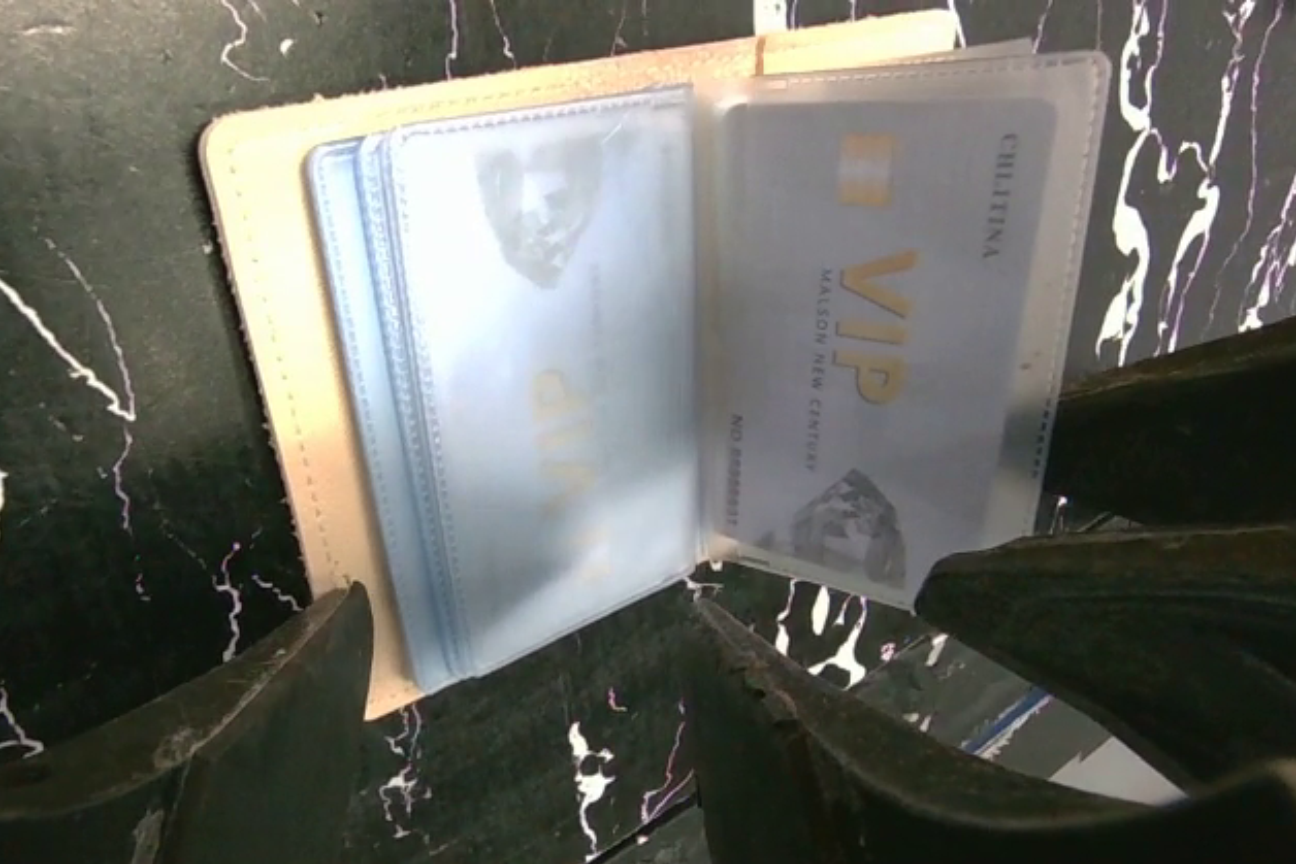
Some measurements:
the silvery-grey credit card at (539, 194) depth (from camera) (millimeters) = 140
